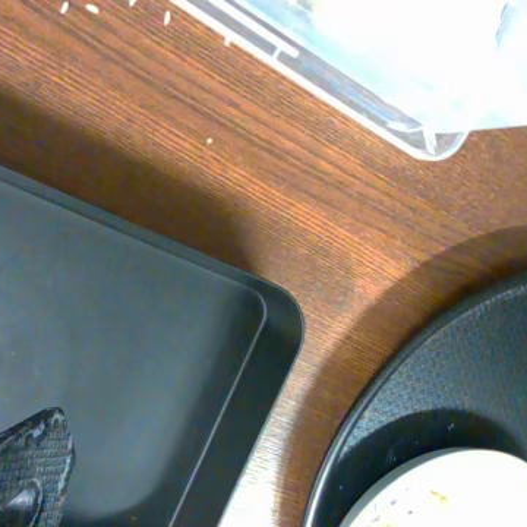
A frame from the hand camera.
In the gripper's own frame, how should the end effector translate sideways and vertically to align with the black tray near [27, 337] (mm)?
Left by 136 millimetres / down by 62 millimetres.
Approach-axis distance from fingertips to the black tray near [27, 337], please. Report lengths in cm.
Approx. 12.1 centimetres.
